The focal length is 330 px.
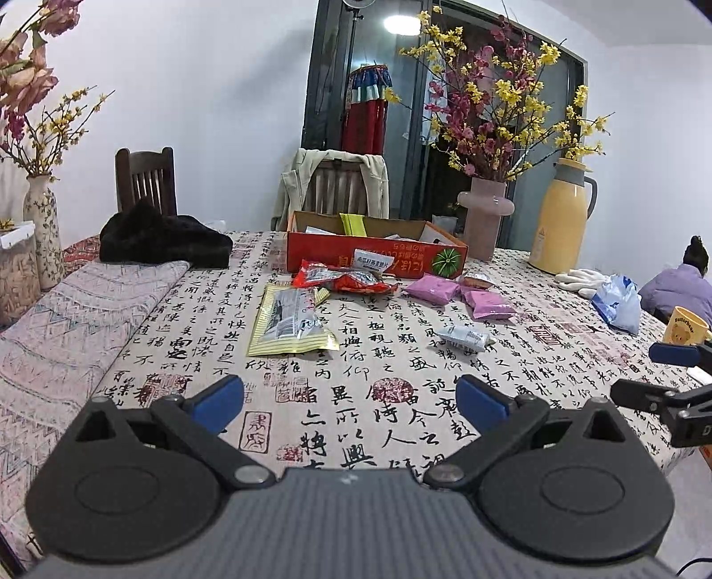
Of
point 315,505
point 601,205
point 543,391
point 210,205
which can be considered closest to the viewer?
point 315,505

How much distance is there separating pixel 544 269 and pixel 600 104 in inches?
105.35

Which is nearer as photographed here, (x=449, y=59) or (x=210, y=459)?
(x=210, y=459)

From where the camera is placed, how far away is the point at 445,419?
0.864 ft

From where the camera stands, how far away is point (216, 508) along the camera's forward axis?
0.047m

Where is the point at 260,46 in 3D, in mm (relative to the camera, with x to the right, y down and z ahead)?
(-538, -1484, 1530)

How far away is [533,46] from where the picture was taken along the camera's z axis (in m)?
1.783

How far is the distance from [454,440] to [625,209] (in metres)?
3.120

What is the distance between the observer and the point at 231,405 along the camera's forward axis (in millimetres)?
118

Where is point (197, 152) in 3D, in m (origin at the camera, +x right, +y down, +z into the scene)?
(-0.856, -0.797, 1.601)

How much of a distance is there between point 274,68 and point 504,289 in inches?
73.28

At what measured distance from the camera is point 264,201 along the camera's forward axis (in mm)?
1921

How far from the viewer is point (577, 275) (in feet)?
2.166

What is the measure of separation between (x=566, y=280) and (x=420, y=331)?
0.493 m

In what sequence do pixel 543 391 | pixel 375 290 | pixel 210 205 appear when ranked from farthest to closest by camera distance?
pixel 210 205 > pixel 375 290 > pixel 543 391

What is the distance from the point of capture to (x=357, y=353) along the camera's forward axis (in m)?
0.347

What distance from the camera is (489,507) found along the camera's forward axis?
0.047 metres

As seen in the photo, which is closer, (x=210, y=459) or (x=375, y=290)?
(x=210, y=459)

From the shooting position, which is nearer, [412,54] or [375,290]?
[375,290]

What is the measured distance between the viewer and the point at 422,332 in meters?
0.405

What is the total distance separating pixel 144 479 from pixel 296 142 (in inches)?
81.67

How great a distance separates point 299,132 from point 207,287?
1.700 m

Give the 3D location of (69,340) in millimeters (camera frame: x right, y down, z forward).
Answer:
(-312, 50, 269)
